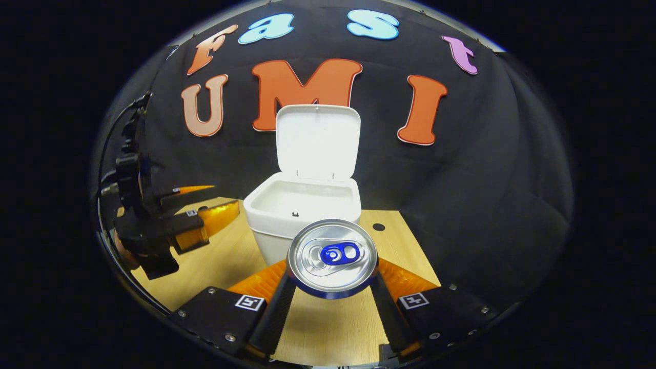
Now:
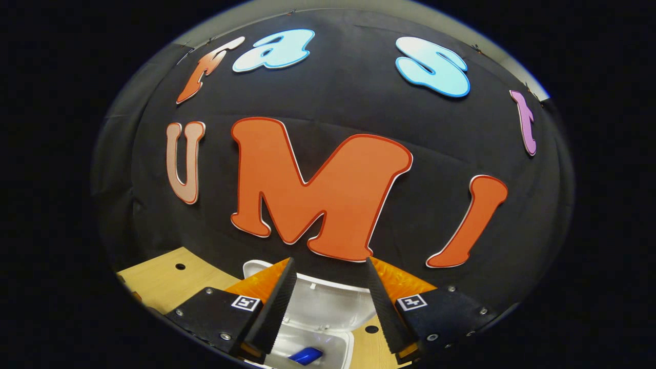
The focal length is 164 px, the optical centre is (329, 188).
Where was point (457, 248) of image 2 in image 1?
[419, 125]
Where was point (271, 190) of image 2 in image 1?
[283, 94]
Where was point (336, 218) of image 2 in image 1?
[325, 100]
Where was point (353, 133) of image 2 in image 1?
[327, 59]
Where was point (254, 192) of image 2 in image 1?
[271, 99]
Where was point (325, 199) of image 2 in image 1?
[316, 92]
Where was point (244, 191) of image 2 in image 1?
[264, 102]
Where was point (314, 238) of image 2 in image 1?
hidden
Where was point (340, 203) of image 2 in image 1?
[326, 93]
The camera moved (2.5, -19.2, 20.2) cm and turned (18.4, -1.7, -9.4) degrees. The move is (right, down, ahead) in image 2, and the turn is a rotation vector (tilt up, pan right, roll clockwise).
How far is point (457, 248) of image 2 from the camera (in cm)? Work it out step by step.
Match in image 1: (419, 125)
Lens distortion: too large to triangulate
Depth by eye ≈ 27.7 cm
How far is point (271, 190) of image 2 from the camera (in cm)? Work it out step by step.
Match in image 1: (283, 94)
Lens distortion: too large to triangulate
Depth by eye ≈ 29.1 cm
